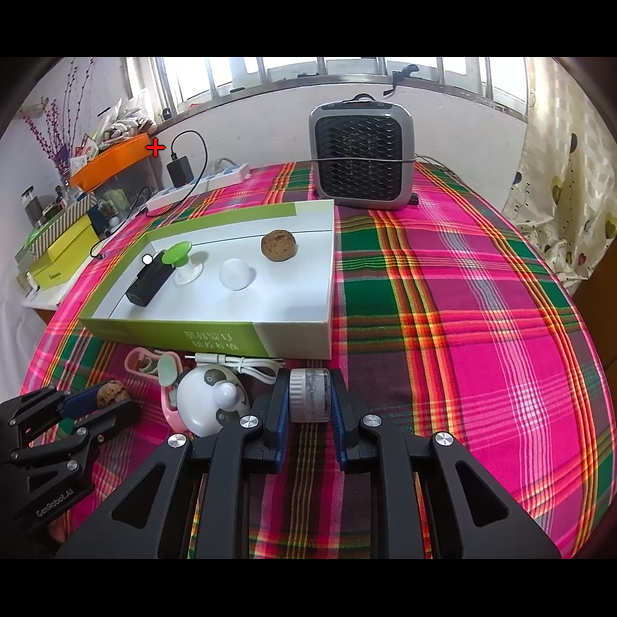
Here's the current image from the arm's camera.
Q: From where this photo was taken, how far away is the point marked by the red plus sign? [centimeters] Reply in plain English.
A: 46.2 cm or so.
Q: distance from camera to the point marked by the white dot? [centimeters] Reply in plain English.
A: I'd estimate 24.8 cm.
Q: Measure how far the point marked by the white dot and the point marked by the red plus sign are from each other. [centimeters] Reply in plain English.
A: Approximately 53.8 cm.
